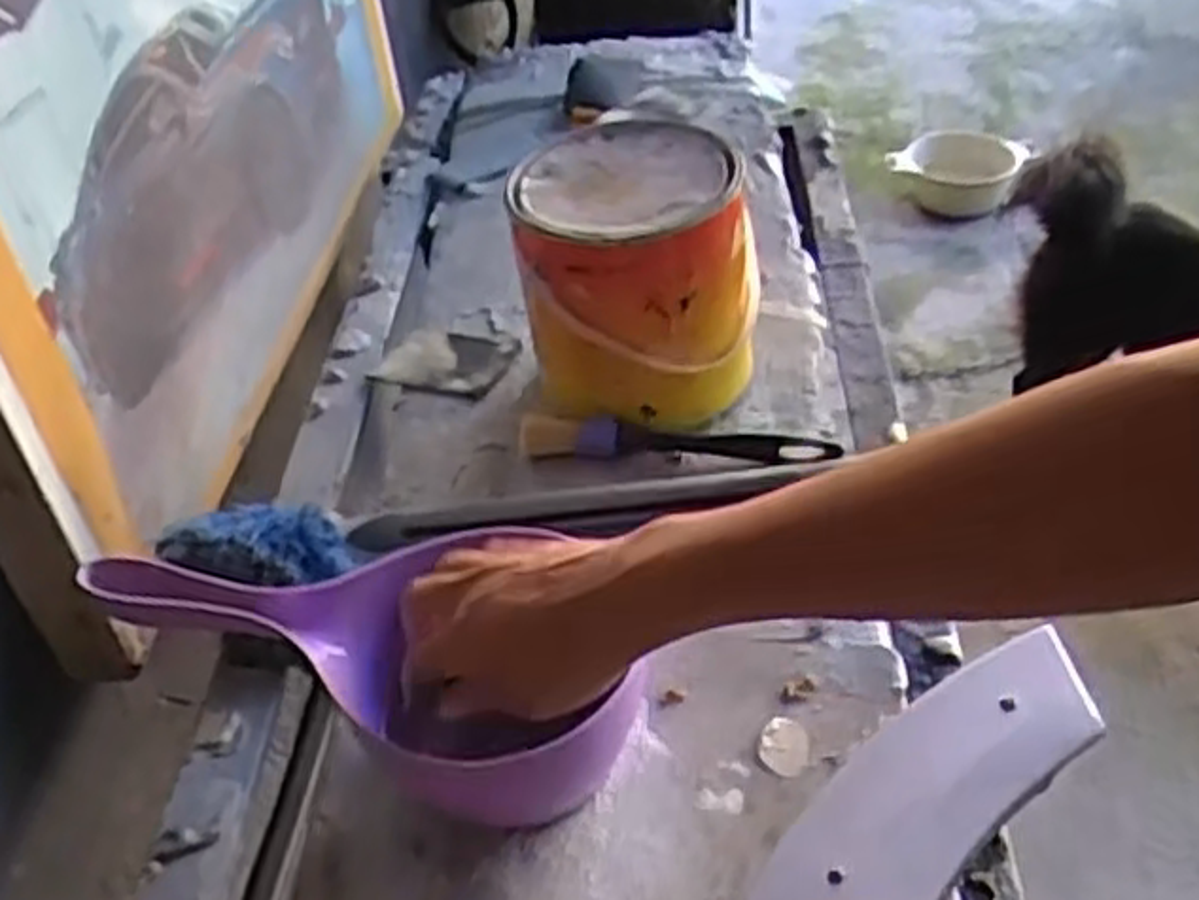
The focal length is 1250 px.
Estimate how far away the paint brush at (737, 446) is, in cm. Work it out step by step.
Edge pixels: (519, 436), (841, 445)
True span across the view ≈ 21.7 cm
Span in pixels = √((841 - 519)² + (445 - 436)²) = 322 px
Depth = focal length · true span / span in pixels = 1250 · 21.7 / 322 = 84.2 cm
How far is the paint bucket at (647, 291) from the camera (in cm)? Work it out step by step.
Edge pixels: (647, 117), (649, 426)
True span across the view ≈ 21.4 cm
Span in pixels = √((649 - 647)² + (426 - 117)²) = 309 px
Depth = focal length · true span / span in pixels = 1250 · 21.4 / 309 = 86.6 cm
